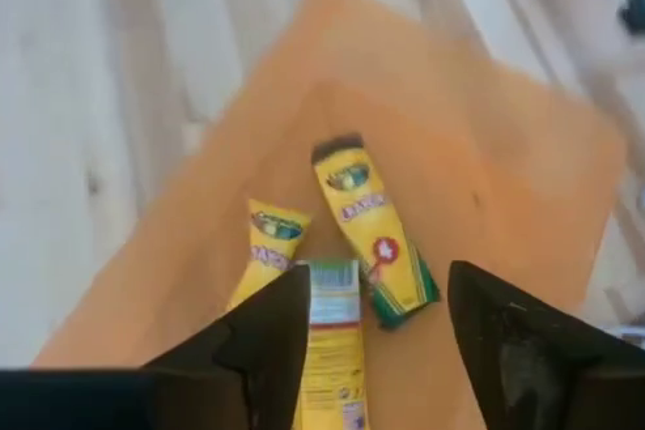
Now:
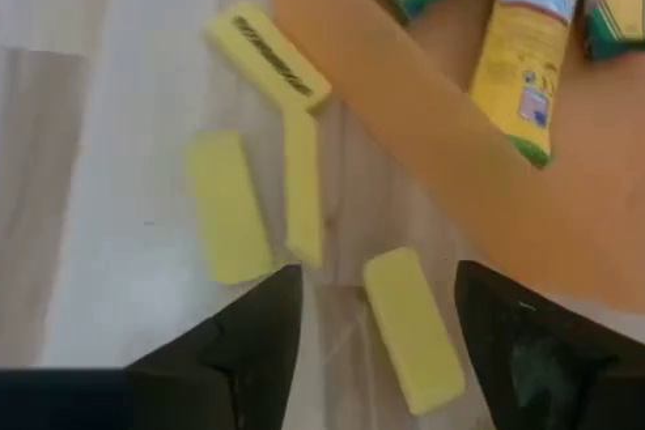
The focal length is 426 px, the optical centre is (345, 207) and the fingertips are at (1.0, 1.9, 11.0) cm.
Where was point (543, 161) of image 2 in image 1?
out of view
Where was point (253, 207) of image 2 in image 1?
out of view
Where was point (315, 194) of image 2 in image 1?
out of view
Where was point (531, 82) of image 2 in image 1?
[347, 398]
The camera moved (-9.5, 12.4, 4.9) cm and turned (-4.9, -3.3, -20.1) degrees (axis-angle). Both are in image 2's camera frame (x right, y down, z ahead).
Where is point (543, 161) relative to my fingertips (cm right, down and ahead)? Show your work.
Match in image 1: out of view, so can't triangulate
Depth by eye ≈ 16.9 cm
Right of the camera = (x − centre x) × depth ÷ focal length = (543 − 345) × 16.9 ÷ 426 = 7.9 cm
Down from the camera = (y − centre y) × depth ÷ focal length = (161 − 207) × 16.9 ÷ 426 = -1.8 cm
Offset = (right, down, depth) − fingertips = (7.9, -1.8, 16.9) − (1.0, 1.9, 11.0) = (6.9, -3.7, 5.9) cm
Would the fingertips close on that exact spot? no
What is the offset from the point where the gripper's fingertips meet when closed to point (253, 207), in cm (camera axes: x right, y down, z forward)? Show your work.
Match in image 1: out of view, so can't triangulate
Depth by eye ≈ 15.2 cm
Right of the camera = (x − centre x) × depth ÷ focal length = (253 − 345) × 15.2 ÷ 426 = -3.3 cm
Down from the camera = (y − centre y) × depth ÷ focal length = (207 − 207) × 15.2 ÷ 426 = 0.0 cm
Offset = (right, down, depth) − fingertips = (-3.3, 0.0, 15.2) − (1.0, 1.9, 11.0) = (-4.3, -1.9, 4.2) cm
Would the fingertips close on that exact spot? no
